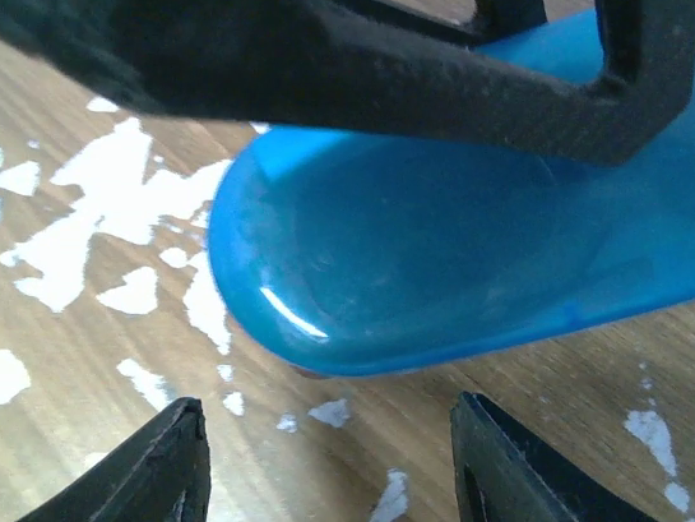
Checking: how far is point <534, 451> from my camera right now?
The depth is 71 millimeters.
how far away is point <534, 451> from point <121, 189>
They're about 133 millimeters apart.
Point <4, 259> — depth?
151 millimeters or so.
